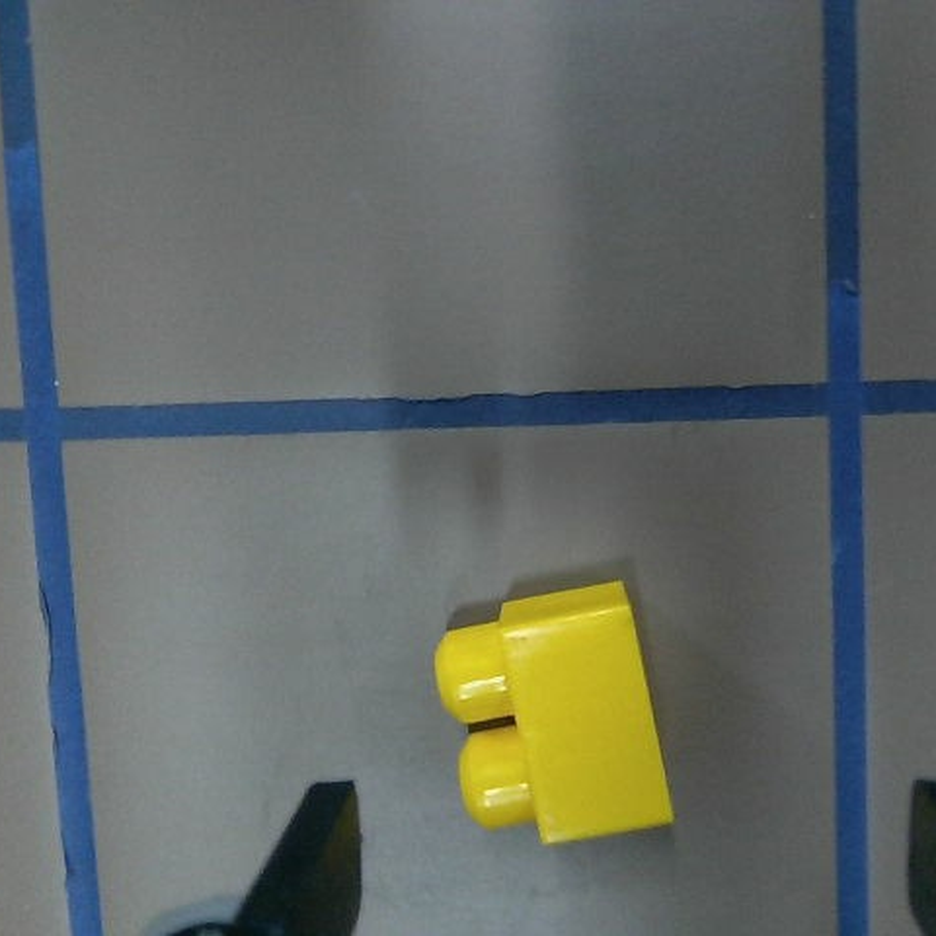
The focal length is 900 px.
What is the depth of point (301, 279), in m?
0.265
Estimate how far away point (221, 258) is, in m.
0.264
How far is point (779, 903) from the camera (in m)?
0.283
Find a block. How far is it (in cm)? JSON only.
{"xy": [562, 712], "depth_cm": 24.5}
